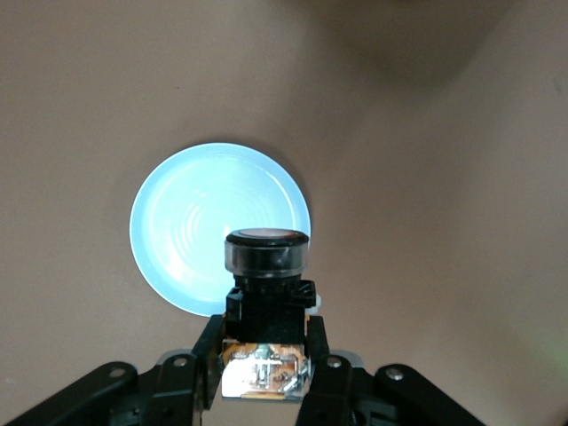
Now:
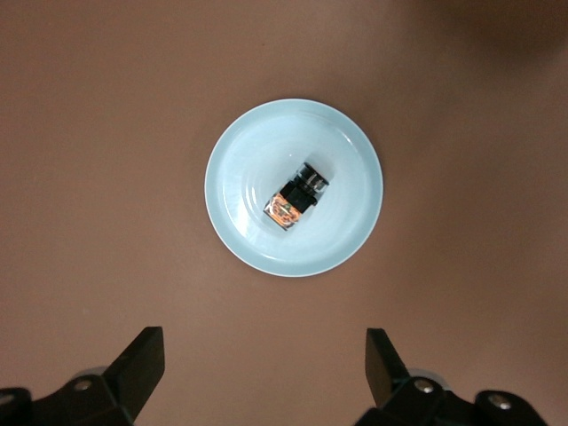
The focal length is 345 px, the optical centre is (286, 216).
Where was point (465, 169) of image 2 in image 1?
[385, 194]
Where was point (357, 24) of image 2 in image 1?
[270, 64]
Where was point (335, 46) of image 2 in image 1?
[251, 86]
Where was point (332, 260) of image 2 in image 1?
hidden
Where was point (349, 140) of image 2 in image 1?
[273, 178]
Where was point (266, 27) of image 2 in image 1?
[178, 70]
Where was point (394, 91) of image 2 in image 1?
[312, 127]
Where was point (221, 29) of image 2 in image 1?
[131, 74]
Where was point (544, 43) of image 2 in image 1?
[441, 77]
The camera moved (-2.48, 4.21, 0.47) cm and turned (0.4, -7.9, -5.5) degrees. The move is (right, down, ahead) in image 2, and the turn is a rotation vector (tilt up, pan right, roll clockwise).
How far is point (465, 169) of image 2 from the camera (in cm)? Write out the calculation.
Match in image 1: (385, 194)
Lens distortion: small
Corrected for the turn = (385, 194) rotated by (-0.4, 7.9, 5.5) degrees = (441, 208)
Shift in y = 208 - 169 = 39 px
Pixels from centre = 208 - 216 = -8 px
Depth = (focal length * move down - pixels from centre * move ahead) / shift = (345 * 4.21 - (-8) * 0.47) / 39 = (1452.45 - (-3.76)) / 39 = 1456.21 / 39 = 37.3 cm
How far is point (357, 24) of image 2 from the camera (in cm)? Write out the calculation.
Match in image 1: (270, 64)
Lens distortion: small
Corrected for the turn = (270, 64) rotated by (-0.4, 7.9, 5.5) degrees = (332, 67)
Shift in y = 67 - 24 = 43 px
Pixels from centre = 67 - 216 = -149 px
Depth = (focal length * move down - pixels from centre * move ahead) / shift = (345 * 4.21 - (-149) * 0.47) / 43 = (1452.45 - (-70.03)) / 43 = 1522.48 / 43 = 35.4 cm
